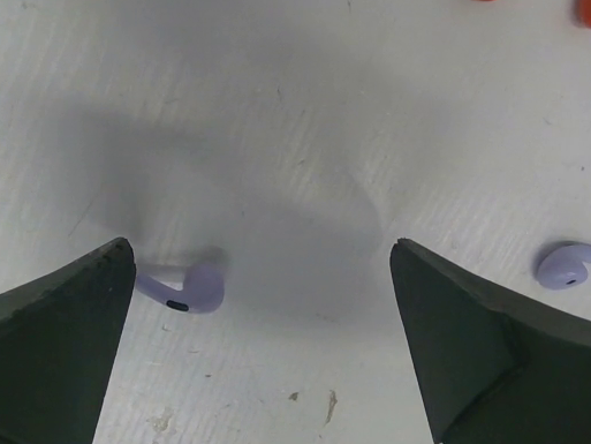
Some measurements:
Q: What is the separation between the fingertips and the lavender earbud at 561,270?
a: 51 millimetres b: 242 millimetres c: 112 millimetres
A: c
